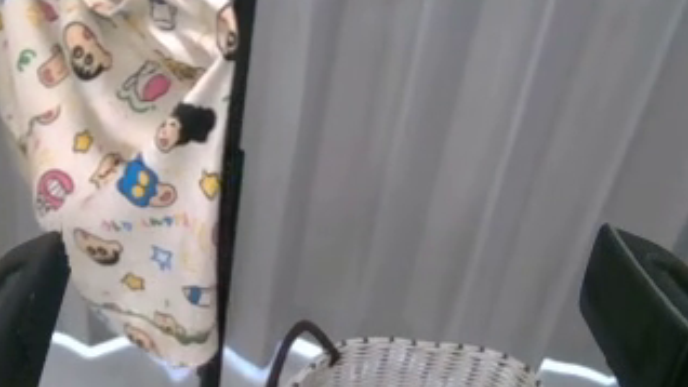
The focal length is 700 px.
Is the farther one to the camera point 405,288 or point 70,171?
point 405,288

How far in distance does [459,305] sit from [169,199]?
3.754ft

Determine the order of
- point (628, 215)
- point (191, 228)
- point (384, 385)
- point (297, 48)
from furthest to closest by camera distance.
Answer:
point (628, 215) > point (297, 48) > point (384, 385) > point (191, 228)

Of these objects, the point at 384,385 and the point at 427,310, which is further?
the point at 427,310

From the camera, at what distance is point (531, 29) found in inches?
51.21

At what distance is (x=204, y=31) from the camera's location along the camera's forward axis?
49.4 cm

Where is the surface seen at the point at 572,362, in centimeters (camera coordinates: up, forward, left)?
(-41.4, 173.2, -55.8)

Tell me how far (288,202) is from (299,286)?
0.216 metres

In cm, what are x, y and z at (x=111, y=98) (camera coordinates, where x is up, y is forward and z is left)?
(8.3, 59.5, 20.0)

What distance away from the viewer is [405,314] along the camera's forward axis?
1.578 meters

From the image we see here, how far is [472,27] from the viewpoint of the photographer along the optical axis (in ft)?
4.192

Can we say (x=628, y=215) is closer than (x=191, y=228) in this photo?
No

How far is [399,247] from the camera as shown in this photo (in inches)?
58.45

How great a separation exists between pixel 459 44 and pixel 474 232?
1.336 feet

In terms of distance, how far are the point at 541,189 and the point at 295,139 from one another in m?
0.525

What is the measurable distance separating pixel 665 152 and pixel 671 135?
0.120 feet

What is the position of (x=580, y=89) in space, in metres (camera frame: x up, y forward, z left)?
(0.191, 1.374, -0.439)

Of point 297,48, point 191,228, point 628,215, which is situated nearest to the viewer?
point 191,228

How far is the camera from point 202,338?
2.000 ft

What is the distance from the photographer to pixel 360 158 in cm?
136.4

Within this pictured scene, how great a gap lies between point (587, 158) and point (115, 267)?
109.5cm

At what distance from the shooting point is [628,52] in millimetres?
1358

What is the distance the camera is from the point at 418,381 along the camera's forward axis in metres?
0.970
